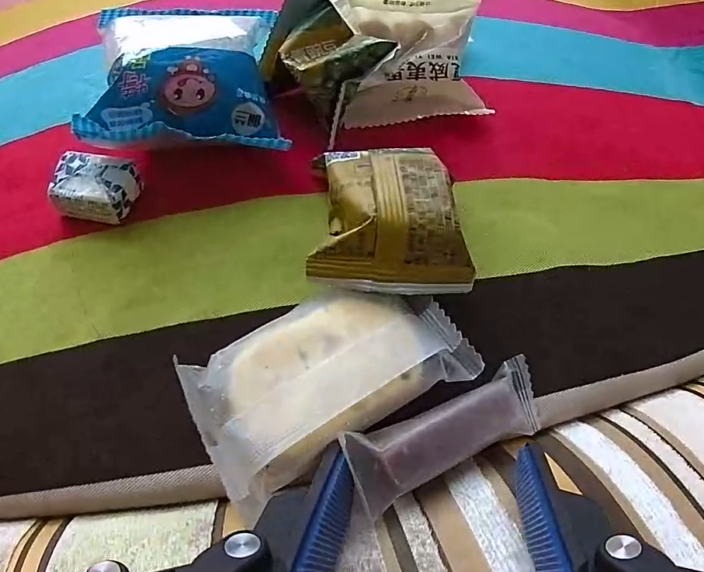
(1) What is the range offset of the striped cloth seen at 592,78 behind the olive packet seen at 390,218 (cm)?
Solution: 9.8
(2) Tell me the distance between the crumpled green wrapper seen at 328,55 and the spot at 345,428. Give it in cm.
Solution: 13.1
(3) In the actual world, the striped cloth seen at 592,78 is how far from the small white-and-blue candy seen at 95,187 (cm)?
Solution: 25.9
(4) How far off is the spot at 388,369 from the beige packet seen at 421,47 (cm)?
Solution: 13.7
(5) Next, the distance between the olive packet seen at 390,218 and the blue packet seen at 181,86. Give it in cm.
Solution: 8.8
